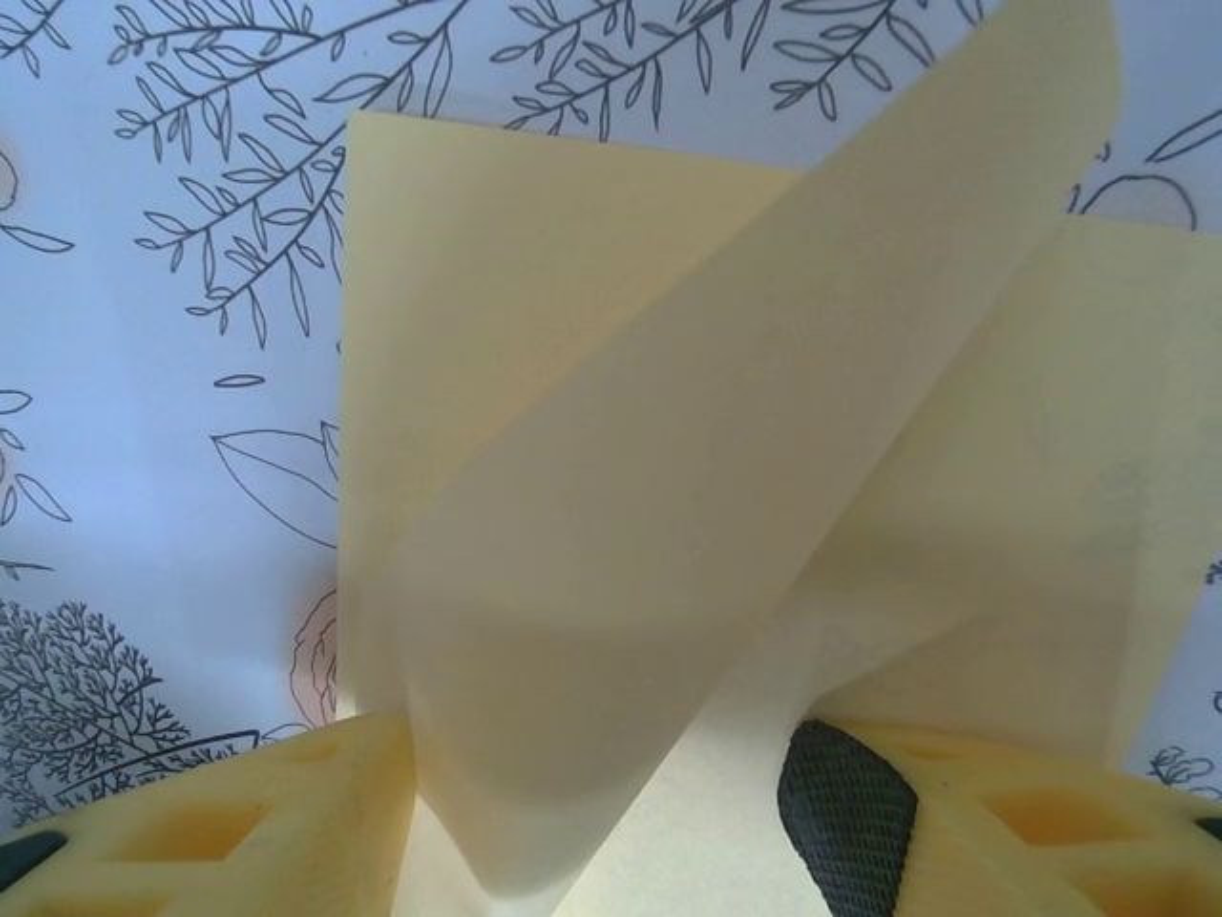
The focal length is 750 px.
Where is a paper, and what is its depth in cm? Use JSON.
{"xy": [566, 553], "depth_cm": 8.7}
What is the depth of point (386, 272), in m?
0.09
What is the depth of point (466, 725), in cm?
9.8
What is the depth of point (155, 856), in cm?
6.4
